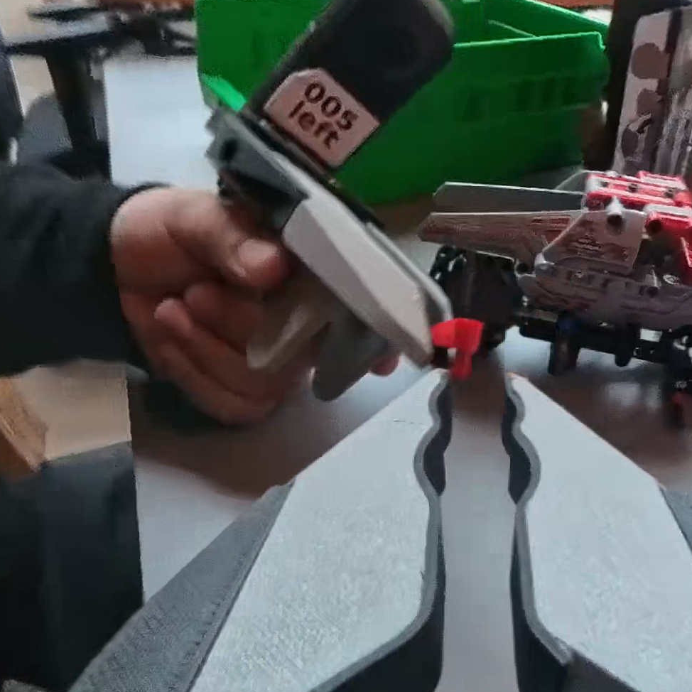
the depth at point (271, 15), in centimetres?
~55.9 centimetres
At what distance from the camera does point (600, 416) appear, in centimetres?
~25.9 centimetres
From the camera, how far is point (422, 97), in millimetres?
~423 millimetres
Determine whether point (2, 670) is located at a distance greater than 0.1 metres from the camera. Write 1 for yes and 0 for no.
1
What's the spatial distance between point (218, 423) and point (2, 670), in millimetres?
~128 millimetres
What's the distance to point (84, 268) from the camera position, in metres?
~0.278 metres
